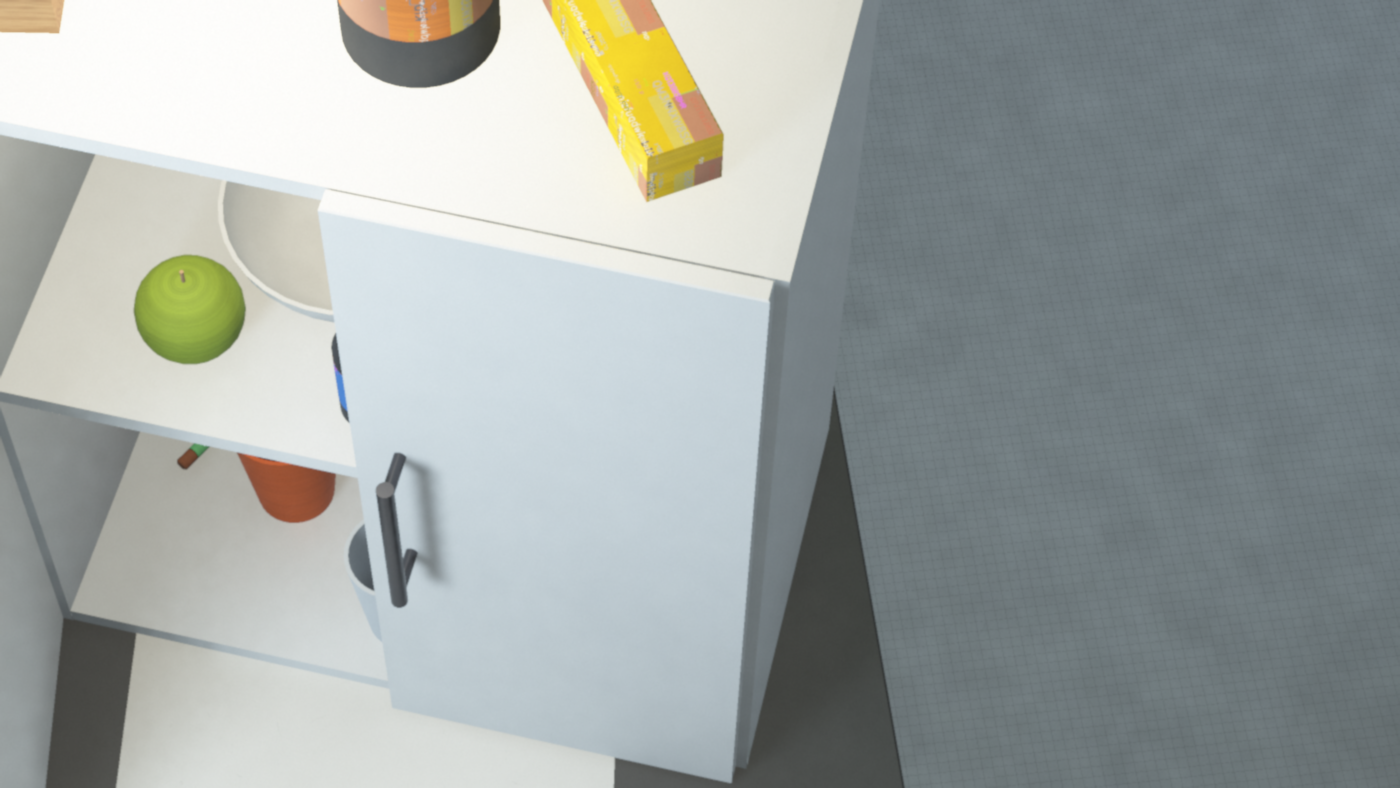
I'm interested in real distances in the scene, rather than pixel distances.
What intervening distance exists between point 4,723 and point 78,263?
29.8 cm

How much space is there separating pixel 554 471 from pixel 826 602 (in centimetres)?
43.9

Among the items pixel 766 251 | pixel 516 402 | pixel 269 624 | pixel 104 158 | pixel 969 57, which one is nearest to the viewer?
pixel 766 251

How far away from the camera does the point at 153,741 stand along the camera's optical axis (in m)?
2.027

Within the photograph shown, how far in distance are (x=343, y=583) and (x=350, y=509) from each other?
6.1 centimetres

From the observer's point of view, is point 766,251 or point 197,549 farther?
point 197,549

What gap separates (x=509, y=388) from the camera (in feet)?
5.390

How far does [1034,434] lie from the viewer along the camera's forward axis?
327.4cm

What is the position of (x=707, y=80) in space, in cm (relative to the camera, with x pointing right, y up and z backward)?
(0.4, 17.0, -158.6)

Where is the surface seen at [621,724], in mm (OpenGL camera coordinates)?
(-53, -224, -1979)

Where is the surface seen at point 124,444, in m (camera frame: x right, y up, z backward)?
(-0.416, -0.036, -2.112)

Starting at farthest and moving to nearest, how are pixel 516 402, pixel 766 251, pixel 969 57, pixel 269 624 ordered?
pixel 969 57
pixel 269 624
pixel 516 402
pixel 766 251

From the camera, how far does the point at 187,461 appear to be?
2.122 metres

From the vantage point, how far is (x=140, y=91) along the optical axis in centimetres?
157.3

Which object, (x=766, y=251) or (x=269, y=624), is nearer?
(x=766, y=251)

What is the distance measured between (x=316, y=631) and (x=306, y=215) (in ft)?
1.094

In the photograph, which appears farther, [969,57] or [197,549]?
[969,57]

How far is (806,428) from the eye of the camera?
190.9 cm

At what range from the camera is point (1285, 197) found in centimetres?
345.6

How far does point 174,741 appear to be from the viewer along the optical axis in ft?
6.652

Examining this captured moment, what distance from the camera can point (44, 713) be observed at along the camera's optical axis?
200.2 cm

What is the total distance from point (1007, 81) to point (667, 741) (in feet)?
5.629

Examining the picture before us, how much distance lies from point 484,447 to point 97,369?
0.925 feet
